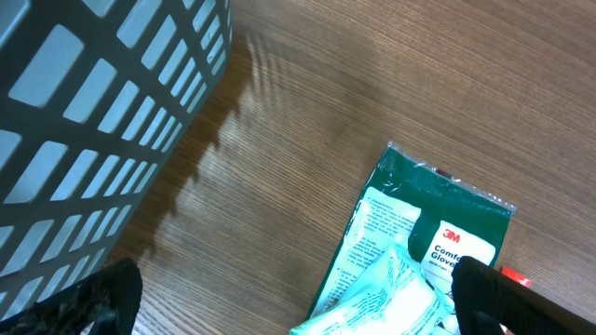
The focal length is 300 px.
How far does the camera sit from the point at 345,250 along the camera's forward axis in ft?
0.874

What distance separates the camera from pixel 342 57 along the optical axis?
297 mm

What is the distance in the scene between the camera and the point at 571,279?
28.2 cm

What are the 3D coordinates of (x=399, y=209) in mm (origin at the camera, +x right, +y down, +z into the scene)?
(89, 37, 270)

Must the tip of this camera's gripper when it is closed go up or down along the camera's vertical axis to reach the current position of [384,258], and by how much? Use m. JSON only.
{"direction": "down", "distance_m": 0.039}

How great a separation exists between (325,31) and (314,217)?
183mm

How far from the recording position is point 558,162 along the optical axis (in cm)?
29.4

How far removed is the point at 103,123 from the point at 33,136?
0.114ft

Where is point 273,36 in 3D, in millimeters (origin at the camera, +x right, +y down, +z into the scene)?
(-26, -129, 296)

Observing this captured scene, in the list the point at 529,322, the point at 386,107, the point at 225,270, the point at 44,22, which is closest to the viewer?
the point at 529,322

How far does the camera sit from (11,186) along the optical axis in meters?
0.104

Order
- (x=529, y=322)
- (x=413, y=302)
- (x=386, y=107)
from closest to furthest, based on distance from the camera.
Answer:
(x=529, y=322), (x=413, y=302), (x=386, y=107)

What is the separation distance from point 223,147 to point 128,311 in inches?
8.30

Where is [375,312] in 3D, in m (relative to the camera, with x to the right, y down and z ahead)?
(0.057, 0.109, 0.227)

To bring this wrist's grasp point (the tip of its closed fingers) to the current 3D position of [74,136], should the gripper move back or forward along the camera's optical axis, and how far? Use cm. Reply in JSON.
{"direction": "forward", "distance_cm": 2.5}

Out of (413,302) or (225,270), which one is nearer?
(413,302)

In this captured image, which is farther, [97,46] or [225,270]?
[225,270]

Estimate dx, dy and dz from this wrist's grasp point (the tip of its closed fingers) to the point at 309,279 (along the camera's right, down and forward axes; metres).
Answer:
(0.010, 0.067, 0.177)

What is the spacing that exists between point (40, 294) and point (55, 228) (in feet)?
0.180

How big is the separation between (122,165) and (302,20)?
219mm

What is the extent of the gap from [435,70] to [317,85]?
0.120m

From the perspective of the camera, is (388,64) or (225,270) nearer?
(225,270)

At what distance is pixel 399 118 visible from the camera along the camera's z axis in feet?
0.960

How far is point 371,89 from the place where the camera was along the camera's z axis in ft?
0.966

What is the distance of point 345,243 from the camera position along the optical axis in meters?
0.268

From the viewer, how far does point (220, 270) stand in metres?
0.270

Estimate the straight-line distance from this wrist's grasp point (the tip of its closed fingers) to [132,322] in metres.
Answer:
0.048
